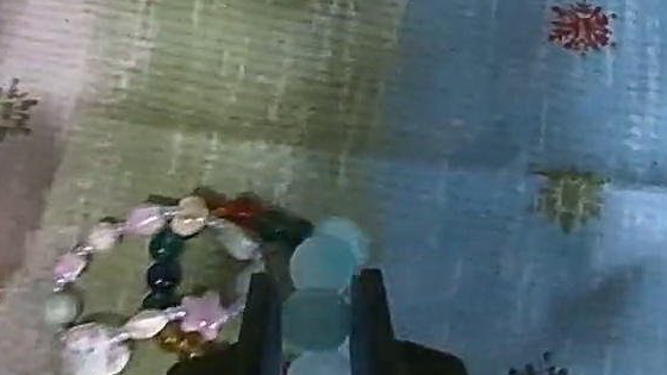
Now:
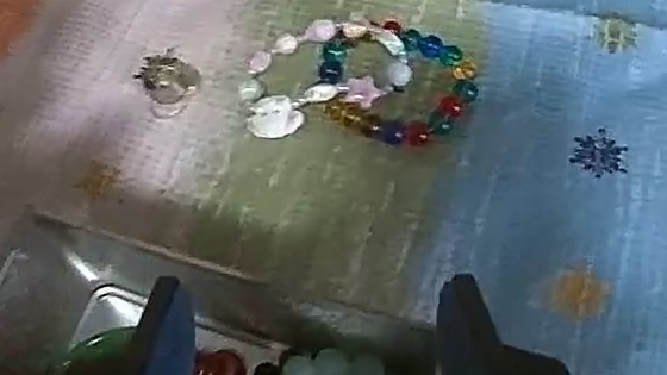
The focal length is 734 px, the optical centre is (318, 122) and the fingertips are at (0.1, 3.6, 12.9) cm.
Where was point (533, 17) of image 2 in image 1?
[448, 181]
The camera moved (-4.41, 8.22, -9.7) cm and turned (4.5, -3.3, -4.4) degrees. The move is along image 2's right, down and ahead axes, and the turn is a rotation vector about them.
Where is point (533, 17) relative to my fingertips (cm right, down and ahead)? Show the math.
In image 1: (448, 181)
Lens distortion: small
Corrected for the turn = (448, 181) rotated by (-4.5, 3.3, 4.4) degrees = (486, 252)
Disparity in y = 252 - 17 = 235 px
Pixels from centre = 252 - 122 = 130 px
Depth = (focal length * move down - pixels from centre * move ahead) / disparity = (734 * 8.22 - 130 * (-9.7)) / 235 = (6033.48 - (-1261)) / 235 = 7294.48 / 235 = 31.0 cm
Right of the camera ≈ 9.4 cm
Down from the camera ≈ -4.6 cm
From the fingertips = (right, down, depth) - fingertips = (9.4, -4.6, 31.0) - (0.1, 3.6, 12.9) = (9.3, -8.2, 18.1) cm
If I closed now, would that point be between the fingertips? no
